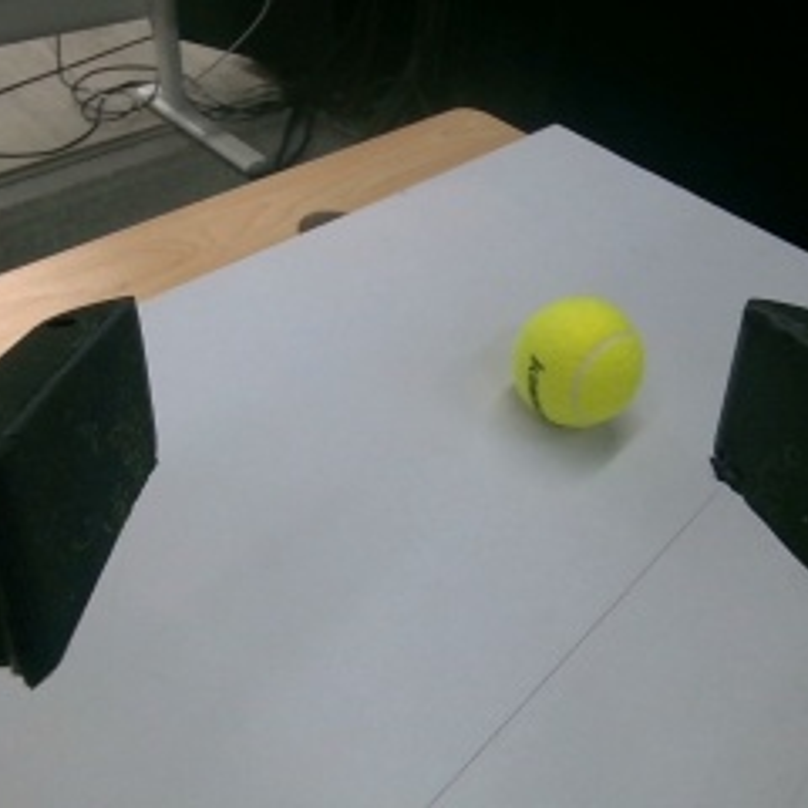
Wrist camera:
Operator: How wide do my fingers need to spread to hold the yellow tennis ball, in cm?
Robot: approx. 6.2 cm
